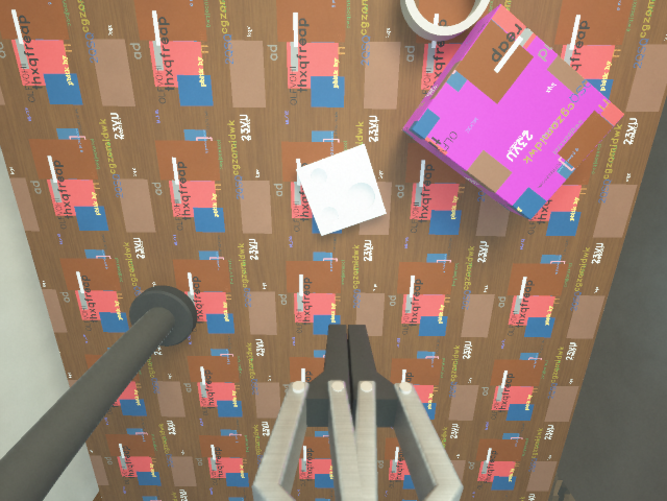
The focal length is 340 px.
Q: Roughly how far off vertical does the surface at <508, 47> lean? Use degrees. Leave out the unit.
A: 90
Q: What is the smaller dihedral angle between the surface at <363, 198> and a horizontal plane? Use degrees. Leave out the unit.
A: 0
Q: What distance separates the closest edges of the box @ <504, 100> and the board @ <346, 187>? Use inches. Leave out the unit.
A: 2
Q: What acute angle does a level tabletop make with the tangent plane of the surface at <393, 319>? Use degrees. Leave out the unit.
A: 0
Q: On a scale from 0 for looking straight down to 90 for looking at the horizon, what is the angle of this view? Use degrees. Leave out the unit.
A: 19
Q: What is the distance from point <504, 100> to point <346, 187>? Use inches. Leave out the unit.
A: 8
